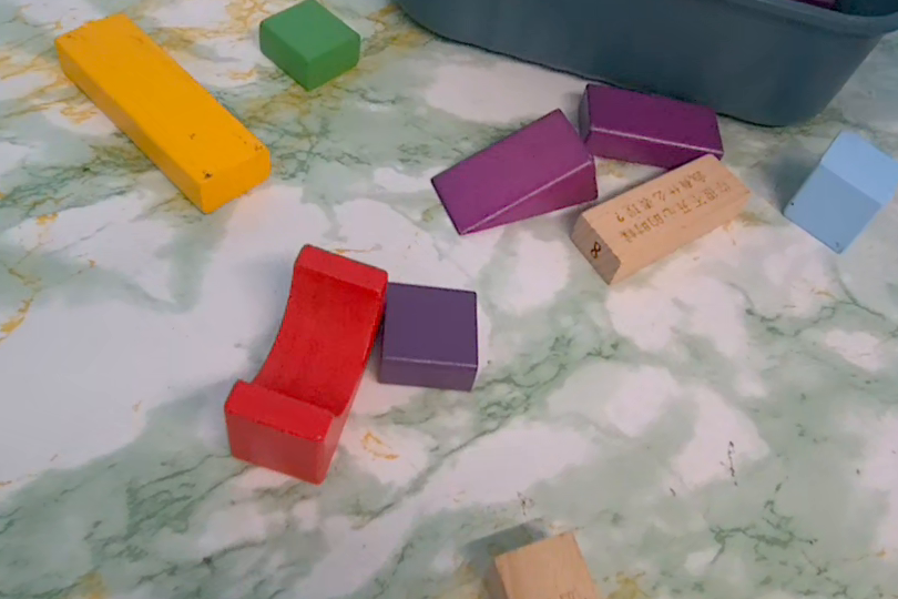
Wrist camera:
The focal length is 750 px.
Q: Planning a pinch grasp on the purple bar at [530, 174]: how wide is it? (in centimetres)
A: 3.1 centimetres.
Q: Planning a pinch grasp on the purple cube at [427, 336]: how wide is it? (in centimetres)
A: 3.0 centimetres.
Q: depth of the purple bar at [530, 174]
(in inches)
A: 11.4 inches.
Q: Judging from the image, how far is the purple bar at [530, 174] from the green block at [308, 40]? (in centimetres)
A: 10.7 centimetres.
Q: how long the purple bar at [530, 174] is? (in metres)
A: 0.059 metres.
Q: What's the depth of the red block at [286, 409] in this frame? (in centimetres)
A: 20.0 centimetres.
